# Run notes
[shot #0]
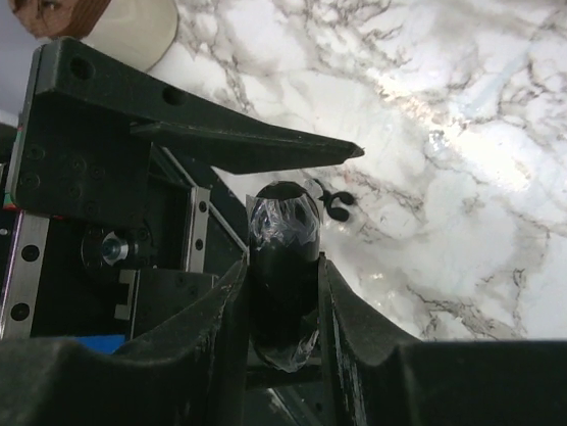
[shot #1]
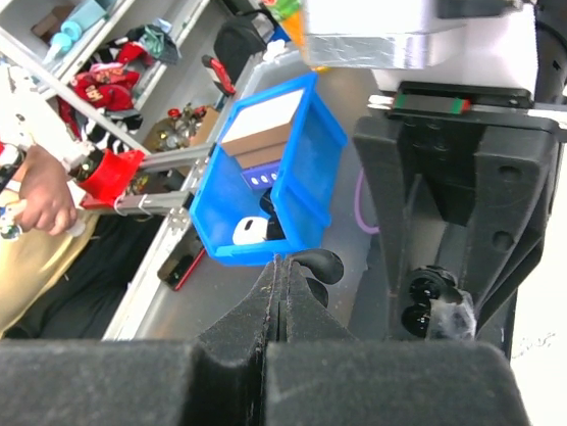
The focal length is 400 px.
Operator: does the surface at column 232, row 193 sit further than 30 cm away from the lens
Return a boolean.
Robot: True
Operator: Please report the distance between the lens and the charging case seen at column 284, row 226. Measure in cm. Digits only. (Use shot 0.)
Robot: 12.6
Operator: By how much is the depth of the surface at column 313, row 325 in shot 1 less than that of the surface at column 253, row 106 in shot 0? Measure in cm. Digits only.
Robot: 32.8
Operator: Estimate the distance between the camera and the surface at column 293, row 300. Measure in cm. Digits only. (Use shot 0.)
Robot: 12.9
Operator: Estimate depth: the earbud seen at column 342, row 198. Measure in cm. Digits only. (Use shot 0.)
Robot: 34.5
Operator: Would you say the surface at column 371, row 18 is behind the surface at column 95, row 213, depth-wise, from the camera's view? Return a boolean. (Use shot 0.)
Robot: True
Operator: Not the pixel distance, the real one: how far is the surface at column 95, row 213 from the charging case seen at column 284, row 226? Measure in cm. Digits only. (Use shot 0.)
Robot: 7.8
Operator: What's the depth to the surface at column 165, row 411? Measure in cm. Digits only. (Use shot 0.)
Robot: 5.4
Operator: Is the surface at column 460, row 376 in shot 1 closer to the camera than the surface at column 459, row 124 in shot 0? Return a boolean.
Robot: True
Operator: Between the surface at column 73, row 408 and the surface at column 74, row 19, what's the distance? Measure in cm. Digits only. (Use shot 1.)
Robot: 230.7
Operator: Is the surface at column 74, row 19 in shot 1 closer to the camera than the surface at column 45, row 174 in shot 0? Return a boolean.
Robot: False
